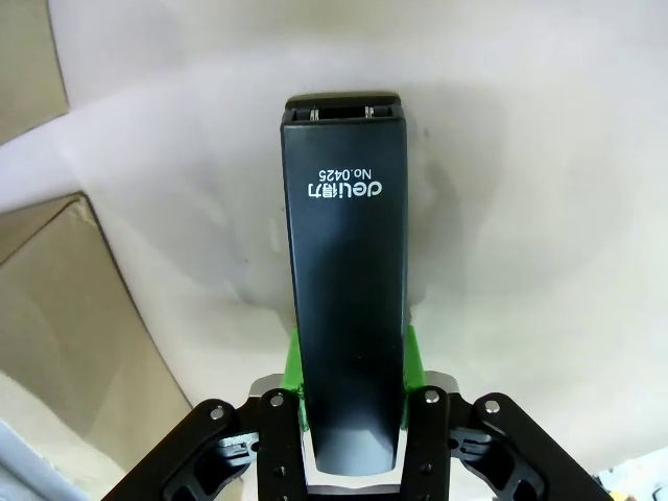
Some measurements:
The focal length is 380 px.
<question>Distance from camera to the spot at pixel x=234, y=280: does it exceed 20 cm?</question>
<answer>No.</answer>
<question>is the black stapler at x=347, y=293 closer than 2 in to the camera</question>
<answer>No.</answer>
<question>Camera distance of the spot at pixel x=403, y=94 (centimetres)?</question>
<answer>~10 cm.</answer>
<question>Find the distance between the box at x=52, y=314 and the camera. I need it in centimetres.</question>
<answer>~10 cm.</answer>
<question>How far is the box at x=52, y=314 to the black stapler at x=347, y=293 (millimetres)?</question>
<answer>~96 mm.</answer>
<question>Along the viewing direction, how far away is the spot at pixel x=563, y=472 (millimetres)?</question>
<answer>~69 mm.</answer>
